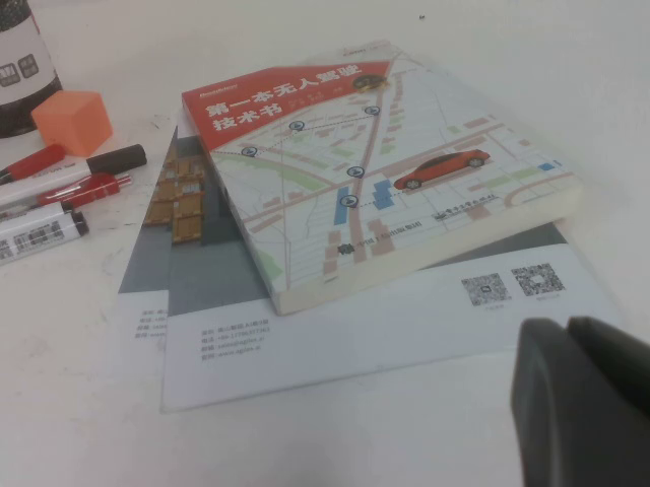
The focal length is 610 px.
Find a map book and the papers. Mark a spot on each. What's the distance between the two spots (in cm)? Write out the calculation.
Map book: pixel (375, 174), depth ≈ 35.5 cm
Papers: pixel (375, 325), depth ≈ 29.5 cm
Difference across the image ≈ 8.1 cm
Depth difference = 35.5 − 29.5 = 6.0 cm
Straight-line distance = √(difference across the image² + depth difference²) = √(8.1² + 6.0²) = 10.1 cm
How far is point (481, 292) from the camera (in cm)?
30.3
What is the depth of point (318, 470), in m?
0.242
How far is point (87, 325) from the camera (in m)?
0.318
